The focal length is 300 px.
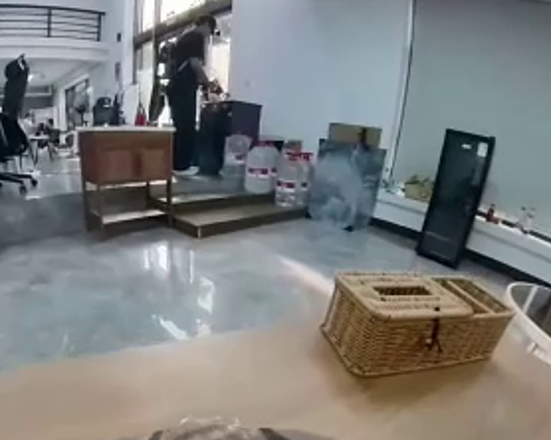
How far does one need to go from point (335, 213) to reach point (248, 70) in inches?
102.63

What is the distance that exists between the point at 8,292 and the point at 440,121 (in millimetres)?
3923

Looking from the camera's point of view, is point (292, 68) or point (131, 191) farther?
point (292, 68)

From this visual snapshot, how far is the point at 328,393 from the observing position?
34.0cm

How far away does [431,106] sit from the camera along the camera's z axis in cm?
312.6

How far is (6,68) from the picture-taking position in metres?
1.969

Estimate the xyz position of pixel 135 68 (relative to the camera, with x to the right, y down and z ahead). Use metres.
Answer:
(-3.133, -3.761, 6.479)

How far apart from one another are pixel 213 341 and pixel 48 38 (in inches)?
336.61

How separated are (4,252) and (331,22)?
414.1 cm

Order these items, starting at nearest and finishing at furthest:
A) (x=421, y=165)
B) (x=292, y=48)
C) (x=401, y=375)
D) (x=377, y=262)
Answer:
1. (x=401, y=375)
2. (x=377, y=262)
3. (x=421, y=165)
4. (x=292, y=48)

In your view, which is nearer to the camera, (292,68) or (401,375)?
(401,375)

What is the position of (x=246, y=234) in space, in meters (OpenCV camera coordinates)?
(-0.232, 0.119, 2.457)

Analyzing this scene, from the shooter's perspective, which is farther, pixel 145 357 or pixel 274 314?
pixel 274 314

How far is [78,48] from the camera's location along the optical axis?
20.104 ft

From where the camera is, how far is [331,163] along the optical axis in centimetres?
312.4

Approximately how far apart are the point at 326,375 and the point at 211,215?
7.375 ft

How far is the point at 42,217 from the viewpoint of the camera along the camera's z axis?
1858 mm

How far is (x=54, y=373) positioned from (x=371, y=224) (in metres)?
3.469

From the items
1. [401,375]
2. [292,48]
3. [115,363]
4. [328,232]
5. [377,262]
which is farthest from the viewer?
[292,48]

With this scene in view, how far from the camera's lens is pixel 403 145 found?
332.1 cm

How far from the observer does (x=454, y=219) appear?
2455mm

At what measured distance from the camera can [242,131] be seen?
372.5cm

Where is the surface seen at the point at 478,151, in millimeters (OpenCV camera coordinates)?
(1640, -595, 2316)
